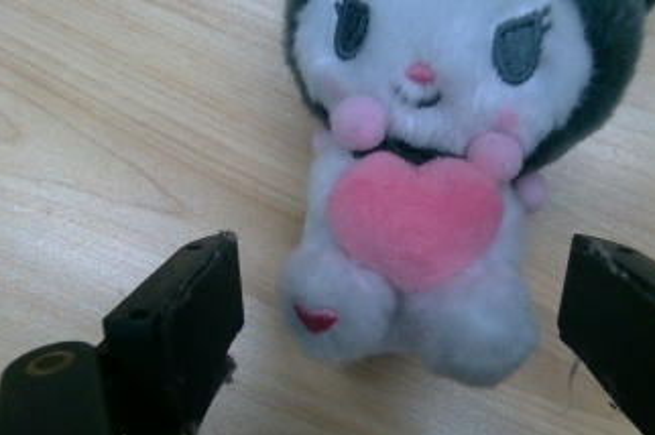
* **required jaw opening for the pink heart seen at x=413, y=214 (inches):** 1.1
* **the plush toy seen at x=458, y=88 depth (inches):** 3.0
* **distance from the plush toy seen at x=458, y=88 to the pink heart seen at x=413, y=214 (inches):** 0.9
